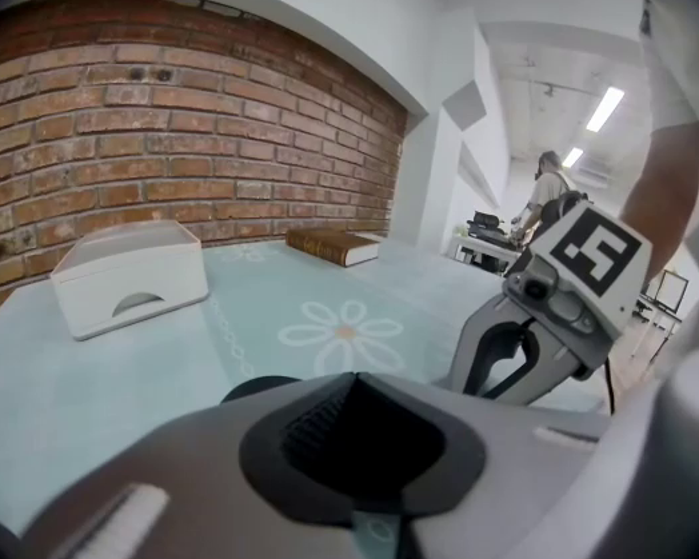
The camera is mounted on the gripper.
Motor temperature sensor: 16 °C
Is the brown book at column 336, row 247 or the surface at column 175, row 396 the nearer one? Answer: The surface at column 175, row 396
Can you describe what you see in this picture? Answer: A table with a pale teal floral cloth holds a white box and a brown book beside a brick wall, with grey grippers in the foreground and a person standing in the background.
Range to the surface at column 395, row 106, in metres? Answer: 0.790 meters
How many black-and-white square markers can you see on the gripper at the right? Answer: One.
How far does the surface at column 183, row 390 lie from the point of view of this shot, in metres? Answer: 0.129 meters
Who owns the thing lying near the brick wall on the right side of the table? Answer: I can't tell from the photo.
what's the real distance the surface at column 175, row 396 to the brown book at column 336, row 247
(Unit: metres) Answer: 0.389 meters
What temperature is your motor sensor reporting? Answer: 16 °C.
